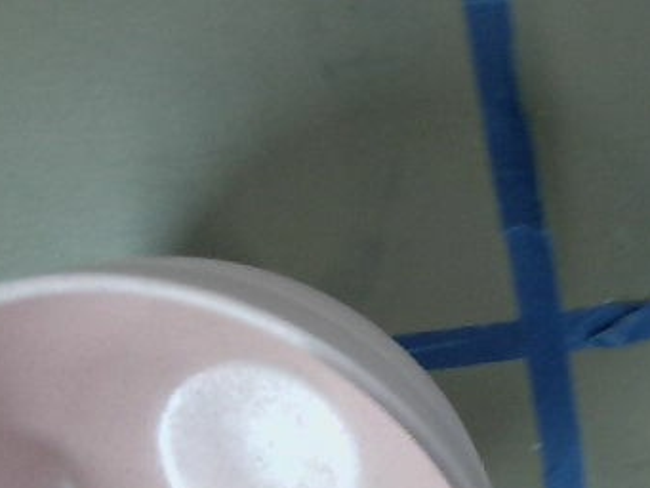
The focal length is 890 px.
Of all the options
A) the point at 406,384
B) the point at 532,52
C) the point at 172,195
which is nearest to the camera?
the point at 406,384

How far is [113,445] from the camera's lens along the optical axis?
20.1 centimetres

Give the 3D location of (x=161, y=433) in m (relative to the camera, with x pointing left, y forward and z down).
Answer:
(0.037, 0.204, 0.043)

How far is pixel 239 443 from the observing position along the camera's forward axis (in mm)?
204

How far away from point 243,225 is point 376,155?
3.5 cm

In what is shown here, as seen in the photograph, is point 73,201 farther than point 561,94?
Yes

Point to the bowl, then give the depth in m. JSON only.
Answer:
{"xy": [107, 483], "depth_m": 0.201}

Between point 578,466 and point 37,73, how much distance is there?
0.507ft

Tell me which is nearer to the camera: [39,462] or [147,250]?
[39,462]

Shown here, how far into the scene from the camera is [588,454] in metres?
0.21

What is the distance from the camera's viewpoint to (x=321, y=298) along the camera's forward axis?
0.598ft

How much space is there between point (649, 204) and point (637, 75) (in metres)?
0.03

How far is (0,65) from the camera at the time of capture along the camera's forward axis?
0.21 metres

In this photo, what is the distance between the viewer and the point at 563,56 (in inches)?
7.26

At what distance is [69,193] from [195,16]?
2.01 inches

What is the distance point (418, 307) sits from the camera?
0.671 feet

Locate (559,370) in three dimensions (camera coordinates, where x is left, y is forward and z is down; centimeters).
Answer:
(-5.5, 20.2, 3.0)

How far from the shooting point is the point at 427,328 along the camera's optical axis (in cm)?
20.5
